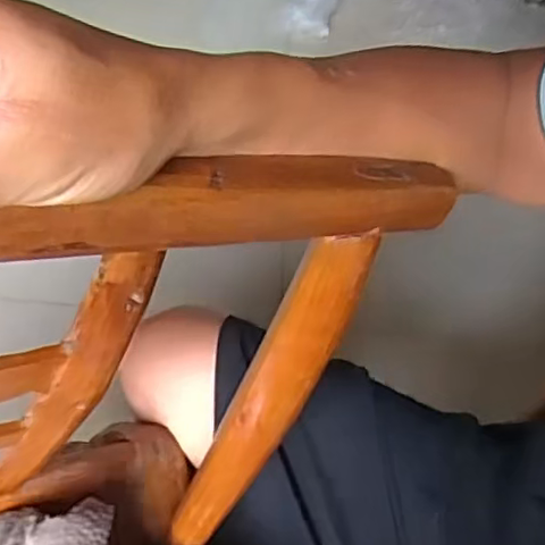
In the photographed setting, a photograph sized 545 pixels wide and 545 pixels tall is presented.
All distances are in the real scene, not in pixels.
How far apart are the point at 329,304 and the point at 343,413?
9.01 inches

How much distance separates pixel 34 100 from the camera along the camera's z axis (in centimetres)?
20.3

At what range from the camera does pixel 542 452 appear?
511 millimetres

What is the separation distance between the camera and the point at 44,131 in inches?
8.01

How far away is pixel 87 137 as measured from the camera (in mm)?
212

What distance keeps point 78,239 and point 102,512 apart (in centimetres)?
30.6

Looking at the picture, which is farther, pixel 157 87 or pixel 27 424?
pixel 27 424

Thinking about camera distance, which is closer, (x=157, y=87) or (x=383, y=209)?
(x=157, y=87)

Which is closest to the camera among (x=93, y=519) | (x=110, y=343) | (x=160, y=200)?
(x=160, y=200)

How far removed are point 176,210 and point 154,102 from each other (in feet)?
0.15

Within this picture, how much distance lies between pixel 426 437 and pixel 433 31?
4.417ft

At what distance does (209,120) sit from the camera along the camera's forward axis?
0.834 ft

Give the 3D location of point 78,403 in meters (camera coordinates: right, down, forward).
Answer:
(-0.097, 0.065, 0.353)

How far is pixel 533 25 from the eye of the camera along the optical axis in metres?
1.69

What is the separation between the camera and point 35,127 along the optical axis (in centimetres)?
20.2

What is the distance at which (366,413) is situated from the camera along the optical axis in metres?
0.56

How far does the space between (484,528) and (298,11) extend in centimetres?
135.1

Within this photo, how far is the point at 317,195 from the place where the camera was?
0.30m

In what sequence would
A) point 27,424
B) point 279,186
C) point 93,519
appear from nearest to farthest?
point 279,186 → point 27,424 → point 93,519

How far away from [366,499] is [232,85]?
0.35 meters

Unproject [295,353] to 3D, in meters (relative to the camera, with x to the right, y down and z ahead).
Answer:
(0.012, 0.042, 0.376)

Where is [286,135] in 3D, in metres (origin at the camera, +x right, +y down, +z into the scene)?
(0.006, -0.058, 0.296)

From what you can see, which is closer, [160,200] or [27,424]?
[160,200]
